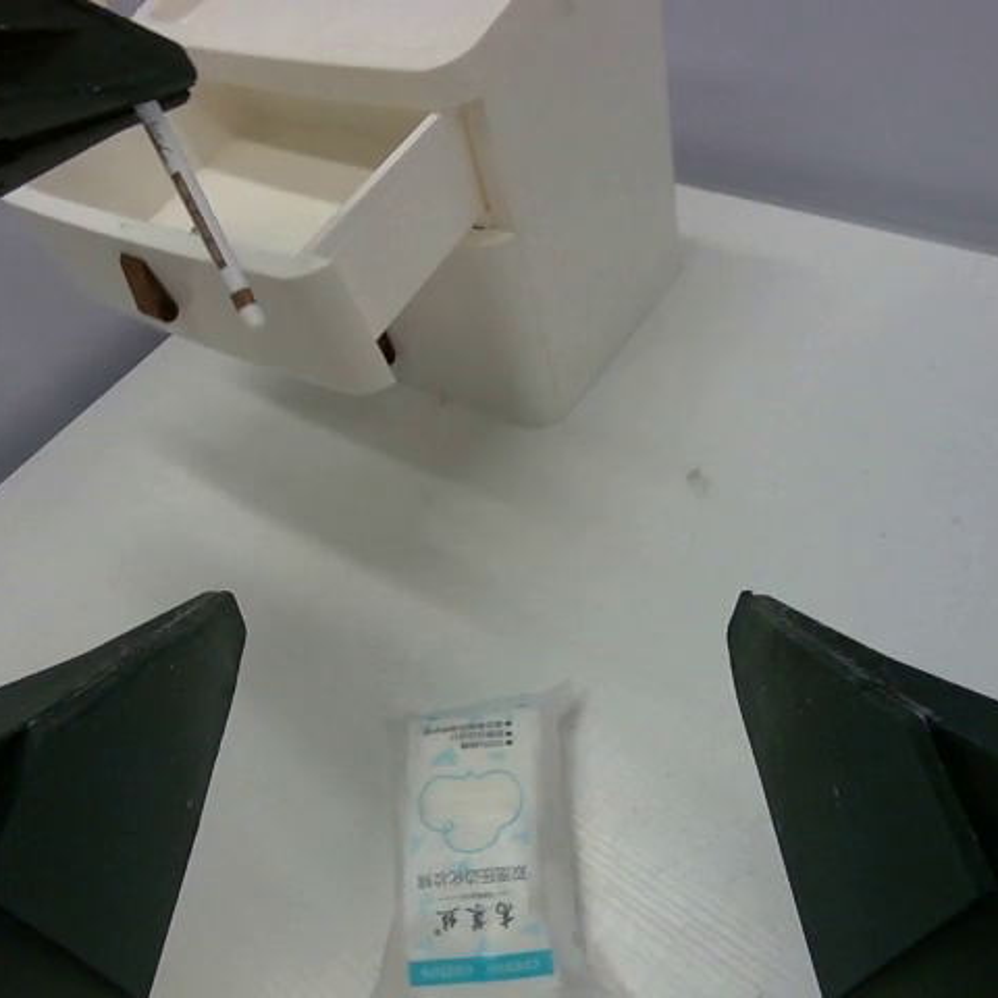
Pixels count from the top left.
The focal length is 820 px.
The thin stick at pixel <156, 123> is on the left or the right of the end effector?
Left.
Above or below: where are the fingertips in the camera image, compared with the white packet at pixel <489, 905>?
Above.
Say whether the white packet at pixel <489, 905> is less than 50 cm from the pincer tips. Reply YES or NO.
YES.
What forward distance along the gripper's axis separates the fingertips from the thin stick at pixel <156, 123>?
7.1 in.
